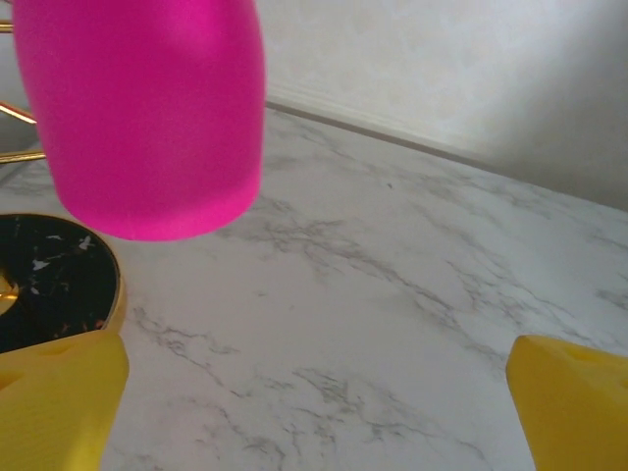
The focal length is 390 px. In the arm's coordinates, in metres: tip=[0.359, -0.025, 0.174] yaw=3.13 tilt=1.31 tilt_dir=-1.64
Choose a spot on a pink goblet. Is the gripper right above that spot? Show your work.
Pink goblet: at (148, 118)
Spot straight below the gripper: below the image
Gap right in the image: about -0.056 m
Gap up in the image: about 0.054 m
Image right, in the arm's axes = (cos(yaw), sin(yaw)) = (cos(3.13), sin(3.13)) = (-1.000, 0.012)
Image up, in the arm's axes = (-sin(yaw), cos(yaw)) = (-0.012, -1.000)
Move = gap right * image right + gap up * image up = -0.056 * (-1.000, 0.012) + 0.054 * (-0.012, -1.000) = (0.055, -0.055) m
Target = tip + move = (0.359, -0.025) + (0.055, -0.055) = (0.414, -0.080) m
Distance to move = sqrt(0.055^2 + (-0.055)^2) = 0.078 m
Lined up (within 0.02 m)? 0.078 >= 0.02, so no
